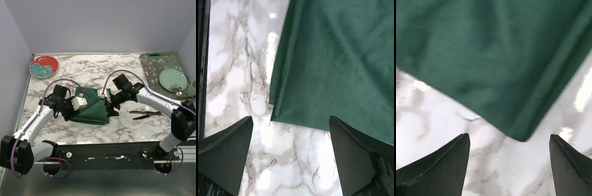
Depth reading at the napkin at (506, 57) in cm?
21.0 cm.
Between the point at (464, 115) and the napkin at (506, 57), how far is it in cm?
7.5 cm.
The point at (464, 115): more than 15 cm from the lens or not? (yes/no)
Yes.
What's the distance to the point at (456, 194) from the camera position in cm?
11.8 cm.
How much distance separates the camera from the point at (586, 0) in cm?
18.4 cm.
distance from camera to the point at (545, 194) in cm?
24.2 cm.
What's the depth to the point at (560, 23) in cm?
19.3 cm.
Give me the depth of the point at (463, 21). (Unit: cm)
21.1 cm.
